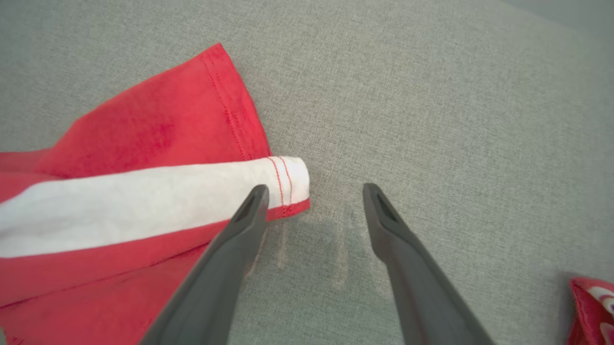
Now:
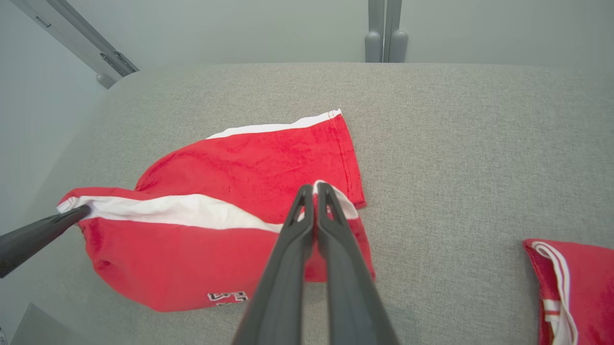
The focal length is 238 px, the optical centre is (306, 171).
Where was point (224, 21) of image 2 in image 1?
out of view
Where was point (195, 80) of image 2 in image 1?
out of view
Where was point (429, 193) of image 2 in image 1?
[469, 190]
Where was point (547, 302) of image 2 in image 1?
out of view
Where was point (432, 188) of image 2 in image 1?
[474, 183]
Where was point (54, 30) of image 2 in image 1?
out of view
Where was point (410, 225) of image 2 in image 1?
[436, 234]
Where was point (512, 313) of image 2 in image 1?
out of view
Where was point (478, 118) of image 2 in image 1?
[542, 90]
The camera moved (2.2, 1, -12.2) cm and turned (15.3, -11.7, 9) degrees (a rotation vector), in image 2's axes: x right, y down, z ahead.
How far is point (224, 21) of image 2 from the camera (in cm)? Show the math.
In image 1: out of view, so can't triangulate
Estimated depth ≈ 67.8 cm
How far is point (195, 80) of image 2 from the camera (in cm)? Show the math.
In image 1: out of view, so can't triangulate
Estimated depth ≈ 46.7 cm
